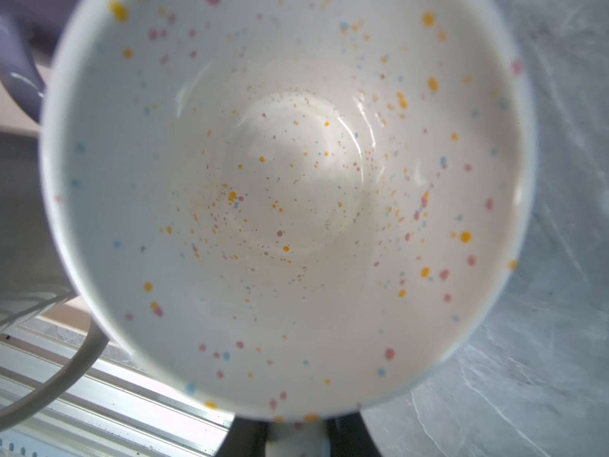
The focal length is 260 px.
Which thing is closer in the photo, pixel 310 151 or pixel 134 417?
pixel 310 151

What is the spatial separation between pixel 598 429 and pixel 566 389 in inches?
1.34

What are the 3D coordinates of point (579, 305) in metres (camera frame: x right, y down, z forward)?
(0.168, 0.044, 0.163)

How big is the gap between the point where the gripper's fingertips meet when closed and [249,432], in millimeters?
38

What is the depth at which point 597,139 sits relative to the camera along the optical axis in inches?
5.75

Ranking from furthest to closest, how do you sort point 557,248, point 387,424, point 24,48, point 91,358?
1. point 387,424
2. point 557,248
3. point 91,358
4. point 24,48

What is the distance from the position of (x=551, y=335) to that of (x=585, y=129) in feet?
0.383

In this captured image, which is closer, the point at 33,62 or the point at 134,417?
the point at 33,62

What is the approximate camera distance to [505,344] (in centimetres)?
17.1

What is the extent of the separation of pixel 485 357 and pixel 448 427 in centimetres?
5.5

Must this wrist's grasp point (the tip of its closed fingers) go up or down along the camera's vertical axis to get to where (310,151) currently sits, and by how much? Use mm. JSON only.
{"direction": "up", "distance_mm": 86}

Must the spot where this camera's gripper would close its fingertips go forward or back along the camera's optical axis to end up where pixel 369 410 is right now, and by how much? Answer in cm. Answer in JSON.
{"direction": "forward", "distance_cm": 9.0}

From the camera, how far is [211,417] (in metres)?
0.200

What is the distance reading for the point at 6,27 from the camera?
0.275 feet

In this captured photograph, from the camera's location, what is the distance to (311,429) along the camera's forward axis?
6.2cm

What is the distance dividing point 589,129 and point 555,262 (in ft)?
0.238

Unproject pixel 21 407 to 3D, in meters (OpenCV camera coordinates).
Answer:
(-0.117, 0.069, 0.105)

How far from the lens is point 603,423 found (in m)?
0.175

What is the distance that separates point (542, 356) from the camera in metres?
0.170

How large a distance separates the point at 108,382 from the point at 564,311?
326mm

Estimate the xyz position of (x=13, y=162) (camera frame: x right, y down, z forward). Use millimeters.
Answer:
(-103, -22, 87)

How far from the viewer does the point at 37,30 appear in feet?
0.303

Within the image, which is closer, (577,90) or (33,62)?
(33,62)

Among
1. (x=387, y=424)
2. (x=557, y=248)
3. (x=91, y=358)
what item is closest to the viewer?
(x=91, y=358)

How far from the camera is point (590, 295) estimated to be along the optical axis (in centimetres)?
16.1

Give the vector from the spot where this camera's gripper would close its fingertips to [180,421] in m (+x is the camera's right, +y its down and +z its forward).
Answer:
(-0.094, 0.093, 0.107)
